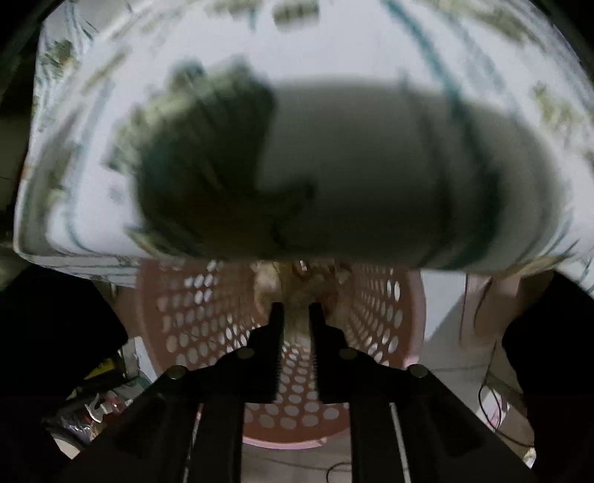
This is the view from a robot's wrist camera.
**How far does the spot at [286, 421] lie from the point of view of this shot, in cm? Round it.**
That's 18cm.

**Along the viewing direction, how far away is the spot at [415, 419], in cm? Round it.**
Its depth is about 5cm.

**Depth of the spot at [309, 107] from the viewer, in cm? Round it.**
Looks like 4cm.

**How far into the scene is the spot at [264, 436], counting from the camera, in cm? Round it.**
16cm from the camera.

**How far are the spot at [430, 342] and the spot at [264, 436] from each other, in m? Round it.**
Around 0.31m.

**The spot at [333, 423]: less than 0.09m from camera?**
No

